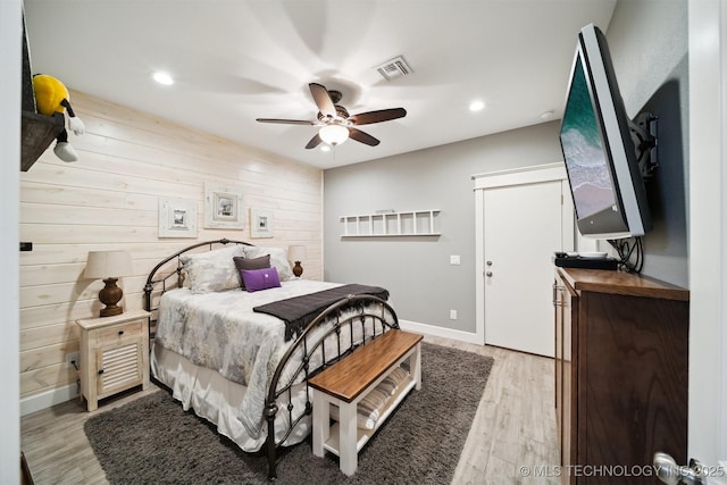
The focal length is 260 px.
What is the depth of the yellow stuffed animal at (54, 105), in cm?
74.6
